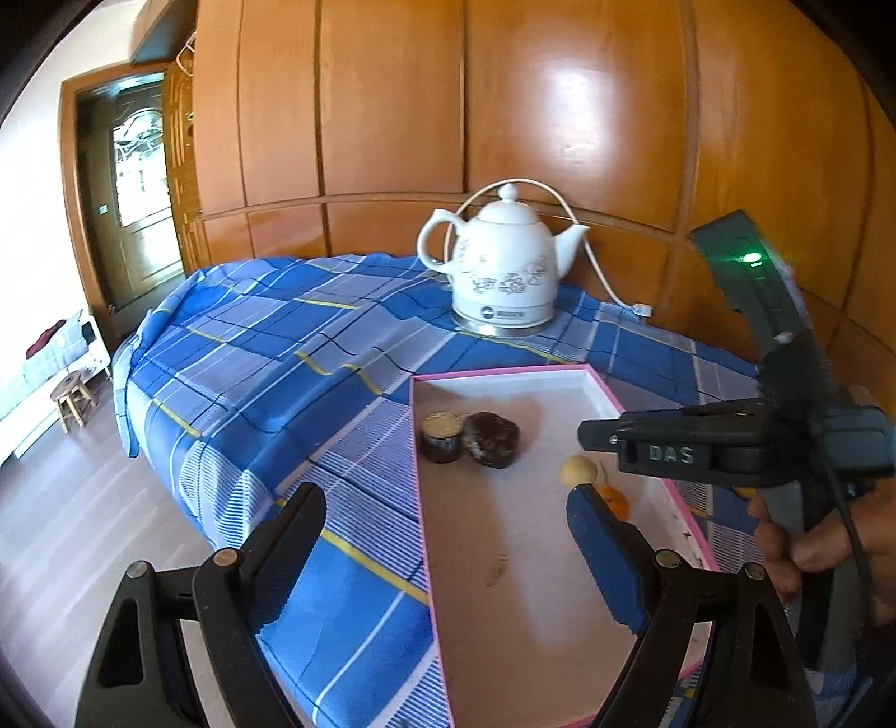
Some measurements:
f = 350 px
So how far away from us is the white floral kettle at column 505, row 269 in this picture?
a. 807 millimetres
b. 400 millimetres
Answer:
b. 400 millimetres
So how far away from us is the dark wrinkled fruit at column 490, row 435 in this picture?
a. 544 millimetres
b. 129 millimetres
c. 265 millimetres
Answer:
c. 265 millimetres
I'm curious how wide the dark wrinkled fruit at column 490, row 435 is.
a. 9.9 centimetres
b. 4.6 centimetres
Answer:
b. 4.6 centimetres
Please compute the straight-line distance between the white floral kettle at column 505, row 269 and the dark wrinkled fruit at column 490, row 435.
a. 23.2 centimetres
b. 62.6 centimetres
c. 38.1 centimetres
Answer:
a. 23.2 centimetres
